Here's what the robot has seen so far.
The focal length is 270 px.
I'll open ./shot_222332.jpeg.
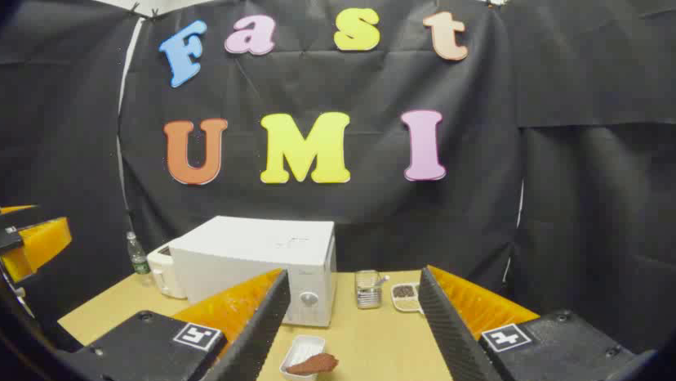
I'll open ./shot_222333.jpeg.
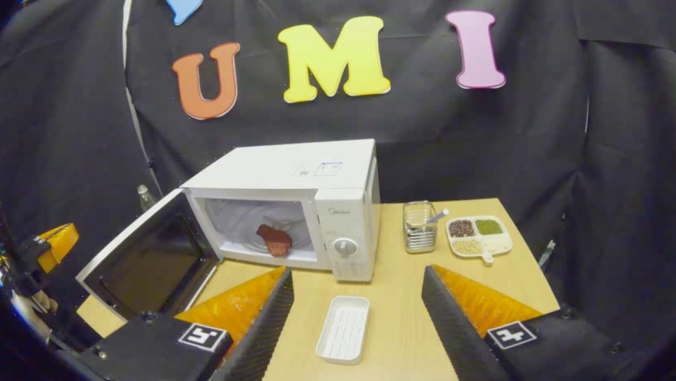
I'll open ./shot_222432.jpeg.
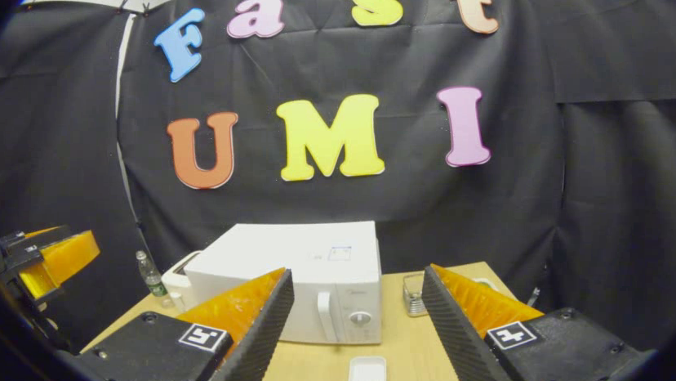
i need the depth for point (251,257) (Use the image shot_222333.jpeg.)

59.8 centimetres.

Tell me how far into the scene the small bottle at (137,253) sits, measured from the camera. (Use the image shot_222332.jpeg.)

67.6 centimetres.

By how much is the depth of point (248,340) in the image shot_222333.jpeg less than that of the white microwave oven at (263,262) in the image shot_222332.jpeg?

47.8 centimetres.

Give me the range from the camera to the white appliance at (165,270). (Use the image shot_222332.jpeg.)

62.5 centimetres.

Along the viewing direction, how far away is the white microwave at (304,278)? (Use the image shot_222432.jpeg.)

44.6 centimetres.

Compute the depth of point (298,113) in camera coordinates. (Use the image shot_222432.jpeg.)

87.4 centimetres.

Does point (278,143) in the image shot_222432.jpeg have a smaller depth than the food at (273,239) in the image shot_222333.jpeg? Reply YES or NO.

NO.

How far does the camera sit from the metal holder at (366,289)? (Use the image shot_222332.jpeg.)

72.9 centimetres.

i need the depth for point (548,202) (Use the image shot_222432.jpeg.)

77.6 centimetres.

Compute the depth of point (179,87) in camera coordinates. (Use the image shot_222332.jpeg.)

93.6 centimetres.

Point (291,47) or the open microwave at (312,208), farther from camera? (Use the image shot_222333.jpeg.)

Point (291,47).

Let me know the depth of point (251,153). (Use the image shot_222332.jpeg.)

100.1 centimetres.

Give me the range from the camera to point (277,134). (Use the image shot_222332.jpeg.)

100.9 centimetres.

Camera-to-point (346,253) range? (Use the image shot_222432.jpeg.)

52.5 centimetres.

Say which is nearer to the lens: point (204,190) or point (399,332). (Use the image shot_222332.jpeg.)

Point (399,332).

